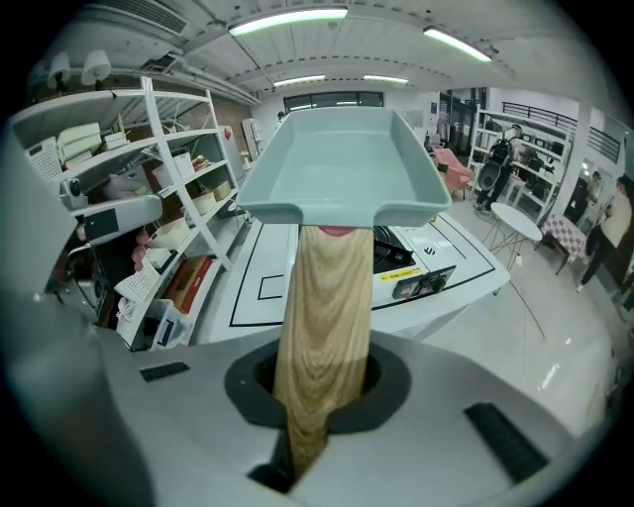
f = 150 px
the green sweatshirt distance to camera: Not found
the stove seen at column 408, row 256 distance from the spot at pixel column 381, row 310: 11.7 cm
